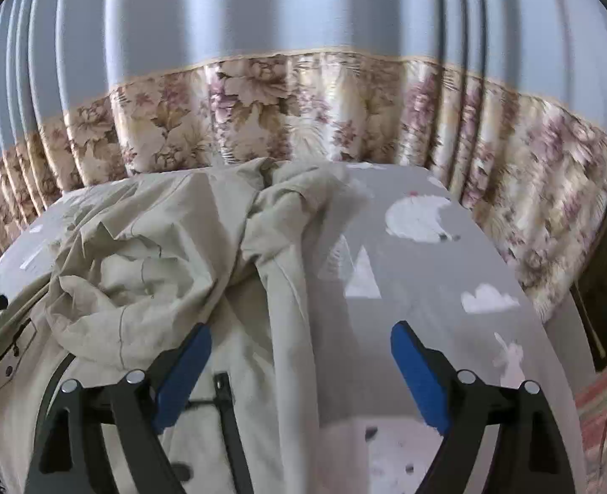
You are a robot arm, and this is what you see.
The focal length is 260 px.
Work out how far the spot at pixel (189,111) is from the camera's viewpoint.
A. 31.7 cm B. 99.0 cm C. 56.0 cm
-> C.
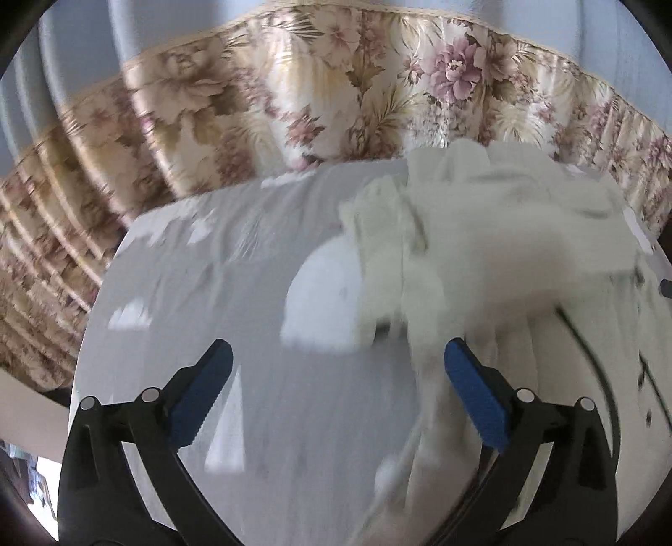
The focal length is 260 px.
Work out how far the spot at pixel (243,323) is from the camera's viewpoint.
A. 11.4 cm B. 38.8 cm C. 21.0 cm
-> C.
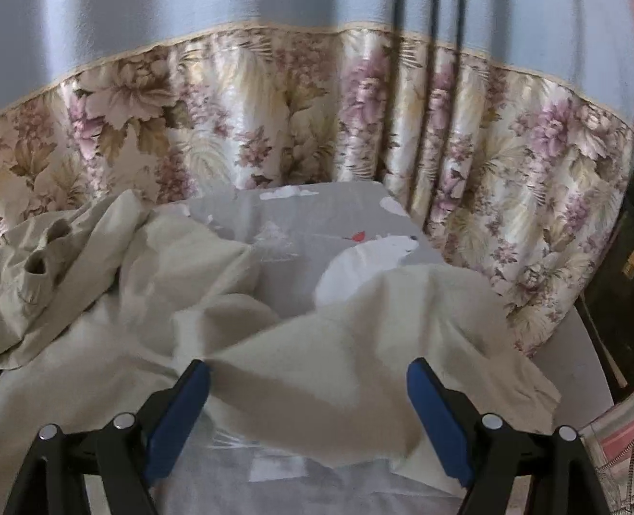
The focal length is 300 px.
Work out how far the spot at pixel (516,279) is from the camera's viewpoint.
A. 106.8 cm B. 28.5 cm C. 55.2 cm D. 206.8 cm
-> C.
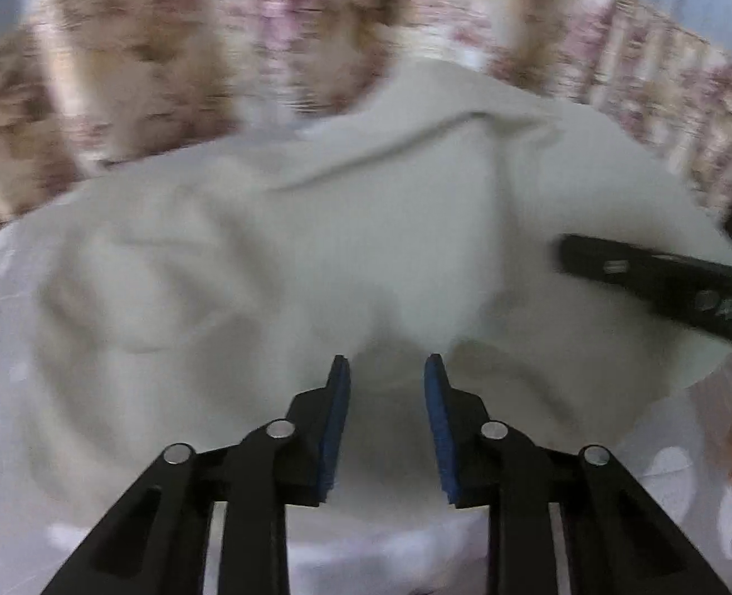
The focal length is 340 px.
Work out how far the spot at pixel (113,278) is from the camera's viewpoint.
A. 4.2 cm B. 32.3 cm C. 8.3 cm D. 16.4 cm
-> D.
